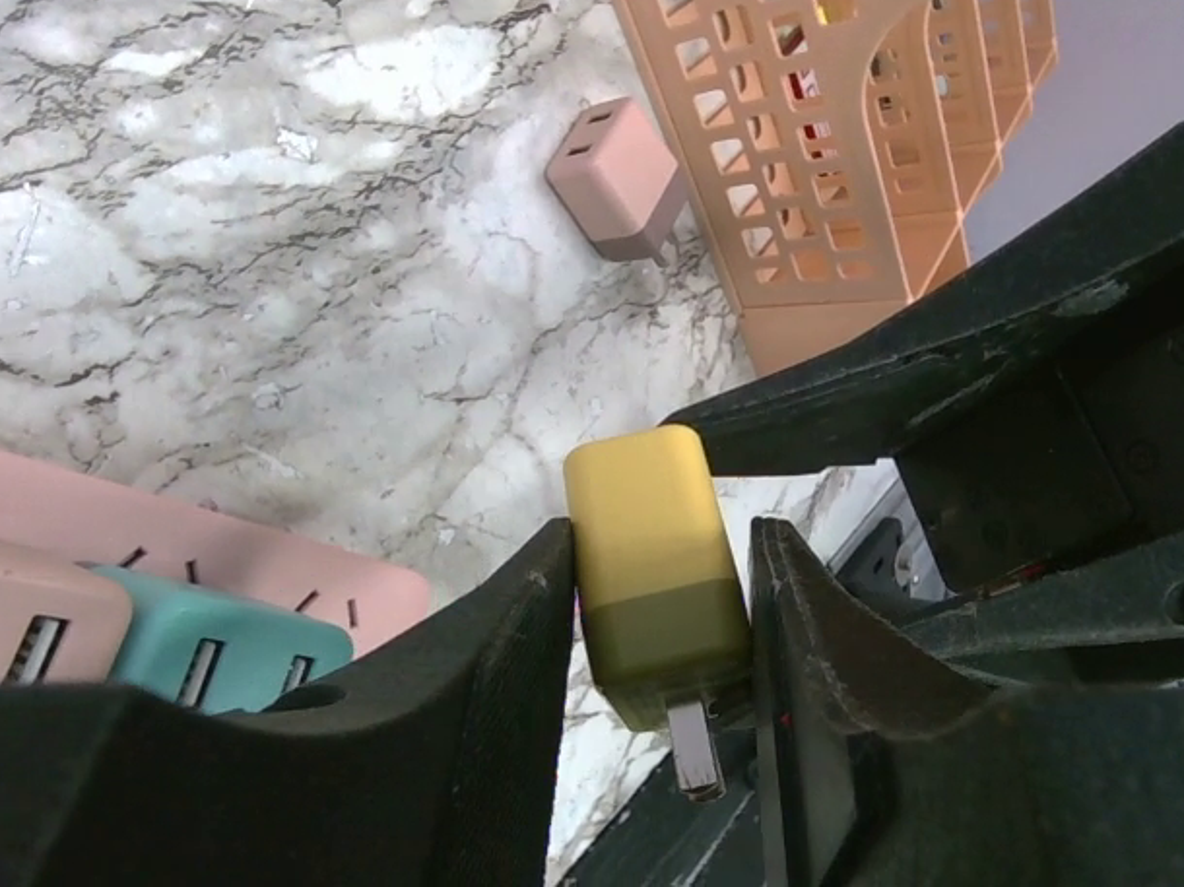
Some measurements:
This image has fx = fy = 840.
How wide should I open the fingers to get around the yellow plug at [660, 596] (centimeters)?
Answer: 2.5 centimeters
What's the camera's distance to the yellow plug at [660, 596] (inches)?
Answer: 5.3 inches
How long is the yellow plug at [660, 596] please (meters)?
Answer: 0.061 meters
